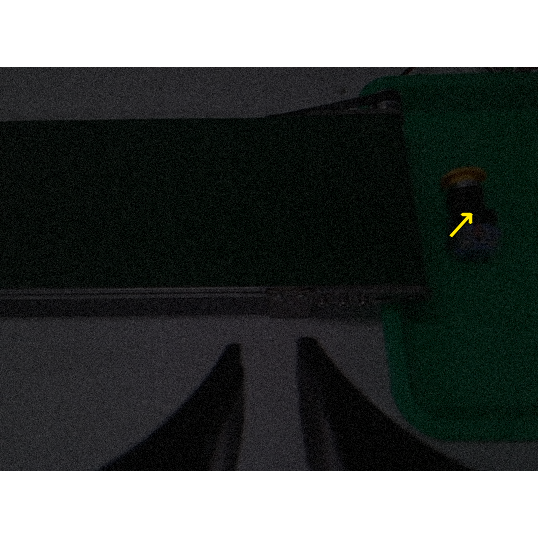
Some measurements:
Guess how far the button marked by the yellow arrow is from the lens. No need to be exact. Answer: Approx. 34 centimetres
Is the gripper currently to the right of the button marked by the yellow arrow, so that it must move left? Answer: No
